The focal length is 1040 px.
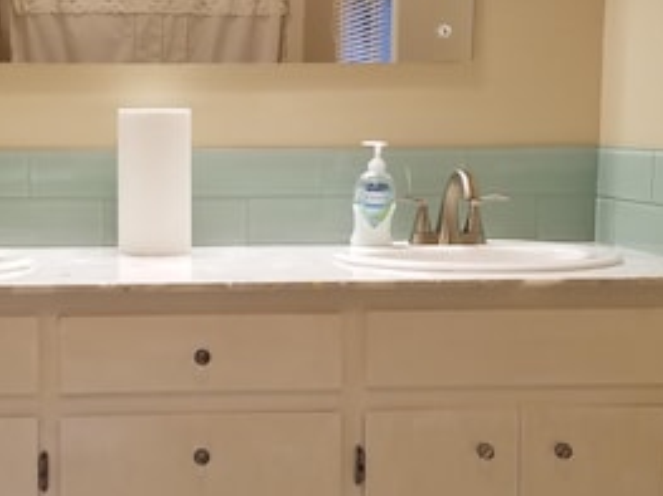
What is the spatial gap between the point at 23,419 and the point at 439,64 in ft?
3.81

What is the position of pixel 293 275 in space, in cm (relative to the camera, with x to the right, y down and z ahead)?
(-7, 5, 179)

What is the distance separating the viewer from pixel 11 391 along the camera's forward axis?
1.66 metres

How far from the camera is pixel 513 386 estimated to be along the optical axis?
187 centimetres

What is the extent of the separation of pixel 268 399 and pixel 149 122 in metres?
0.59

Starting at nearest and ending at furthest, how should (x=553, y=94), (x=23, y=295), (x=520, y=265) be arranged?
(x=23, y=295) < (x=520, y=265) < (x=553, y=94)

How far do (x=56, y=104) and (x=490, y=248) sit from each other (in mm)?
933

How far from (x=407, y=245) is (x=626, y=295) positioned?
0.45m

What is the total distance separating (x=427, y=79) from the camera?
2.27 metres

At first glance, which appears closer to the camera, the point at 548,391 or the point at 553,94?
the point at 548,391

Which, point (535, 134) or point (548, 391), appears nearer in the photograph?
point (548, 391)

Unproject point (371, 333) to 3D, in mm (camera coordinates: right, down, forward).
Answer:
(63, 143, 1802)

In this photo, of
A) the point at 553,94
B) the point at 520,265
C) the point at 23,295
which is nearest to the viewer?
the point at 23,295

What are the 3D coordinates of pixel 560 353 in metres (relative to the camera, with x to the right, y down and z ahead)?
(0.38, 0.18, 1.89)

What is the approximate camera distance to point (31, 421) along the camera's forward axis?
1671 millimetres

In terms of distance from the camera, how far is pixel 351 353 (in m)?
1.80

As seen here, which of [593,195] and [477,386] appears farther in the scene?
[593,195]

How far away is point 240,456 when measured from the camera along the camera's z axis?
5.77 ft

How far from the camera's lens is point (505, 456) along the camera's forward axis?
6.14ft

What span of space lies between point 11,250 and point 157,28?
548 mm

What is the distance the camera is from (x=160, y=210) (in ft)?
6.56

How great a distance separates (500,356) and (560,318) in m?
0.12

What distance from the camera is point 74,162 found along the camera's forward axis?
2.09 meters
